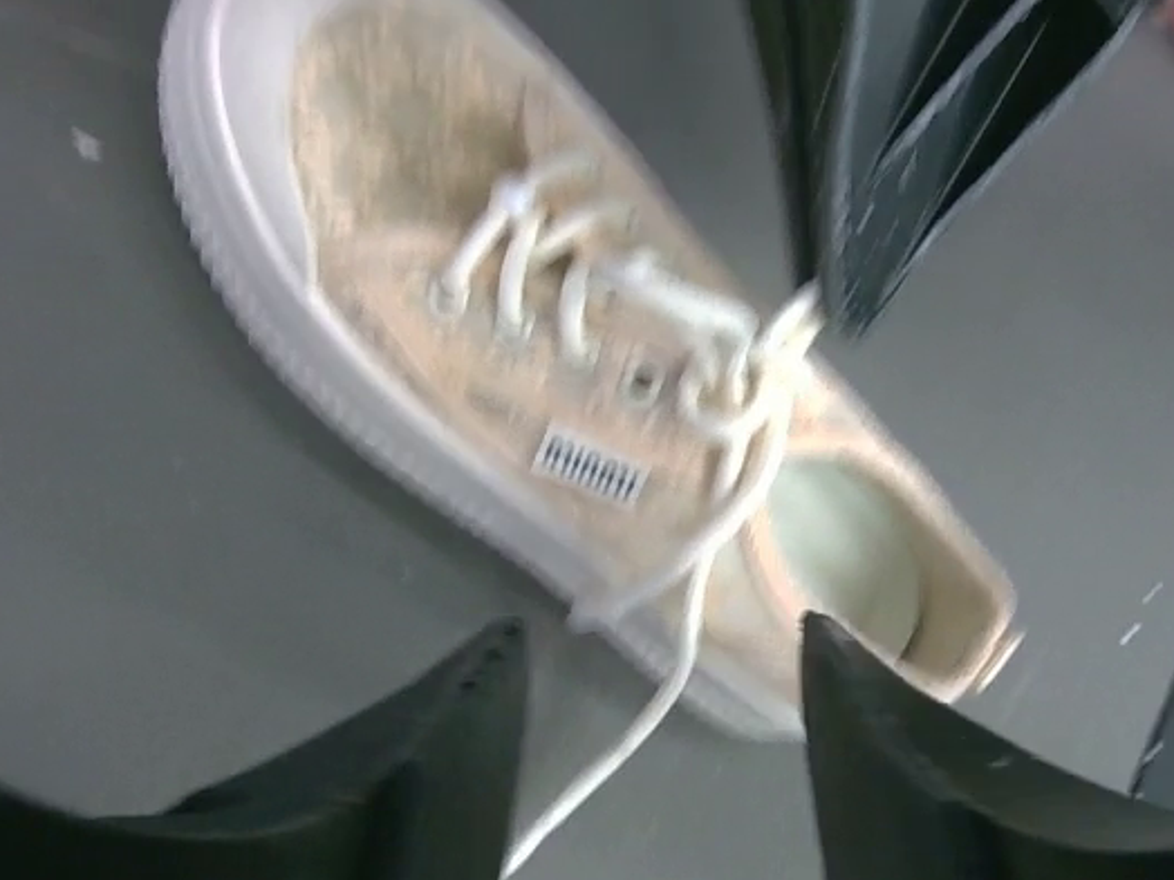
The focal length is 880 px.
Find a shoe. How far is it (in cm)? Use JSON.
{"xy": [451, 256], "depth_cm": 19.1}
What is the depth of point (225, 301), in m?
0.220
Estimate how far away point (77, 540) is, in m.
0.207
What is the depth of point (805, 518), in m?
0.239
